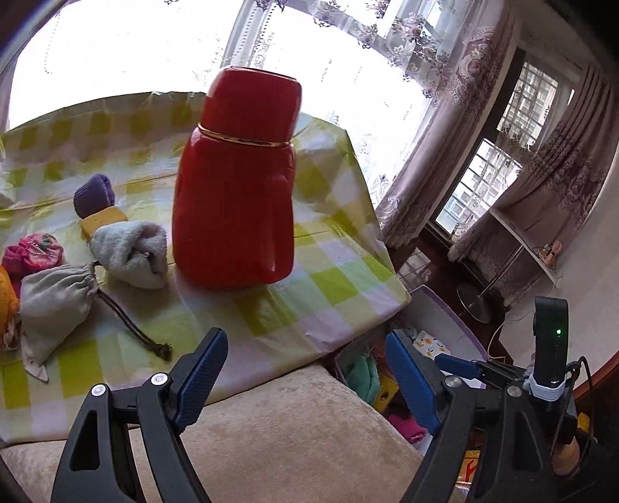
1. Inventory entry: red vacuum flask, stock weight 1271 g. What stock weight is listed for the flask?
The listed stock weight is 1271 g.
2. Depth of the yellow sponge at pixel (103,220) from the viewer (cm)? A rough figure will do.
23 centimetres
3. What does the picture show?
A gripper faces a table with a checked cloth, a red flask-like container, a grey drawstring pouch and some small cloth items, near curtained windows.
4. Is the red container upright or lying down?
It is standing upright.
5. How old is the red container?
Can't tell from the photo.
6. Give the 3D distance separating the checked tablecloth at pixel (309,247) and the yellow sponge at pixel (103,220). Use cm. A rough figure will do.
31 centimetres
7. Camera-wise, the checked tablecloth at pixel (309,247) or the red flask at pixel (236,185), which is closer?
the red flask
